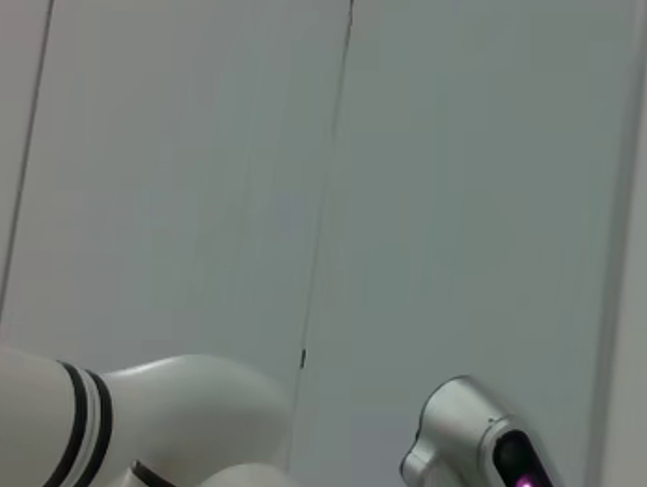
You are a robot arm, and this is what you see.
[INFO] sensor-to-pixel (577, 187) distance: 1.5 metres
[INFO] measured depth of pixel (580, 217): 1.5 metres
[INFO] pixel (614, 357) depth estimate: 1.4 metres
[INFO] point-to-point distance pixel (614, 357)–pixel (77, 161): 0.7 metres
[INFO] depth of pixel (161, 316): 1.5 metres
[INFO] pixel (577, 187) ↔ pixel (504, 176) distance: 0.1 metres
